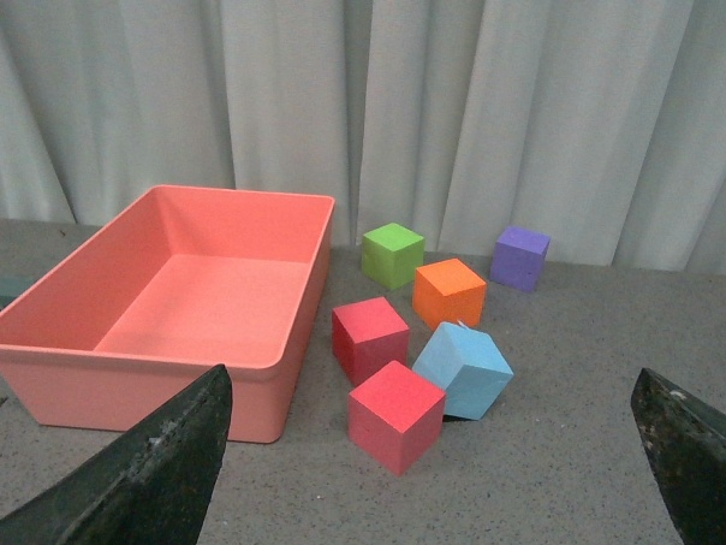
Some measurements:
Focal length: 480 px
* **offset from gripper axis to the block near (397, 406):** Right 0.1 cm / down 20.7 cm.
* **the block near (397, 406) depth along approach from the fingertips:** 21.6 cm.
